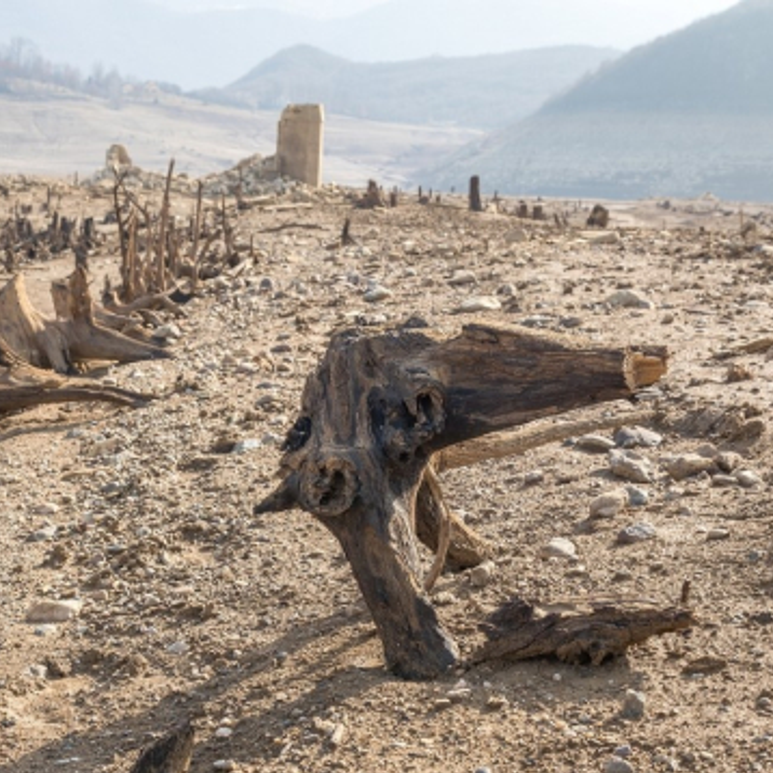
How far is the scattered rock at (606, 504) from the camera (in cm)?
462.5
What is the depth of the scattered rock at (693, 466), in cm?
489.8
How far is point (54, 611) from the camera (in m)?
4.672
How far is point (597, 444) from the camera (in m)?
5.406
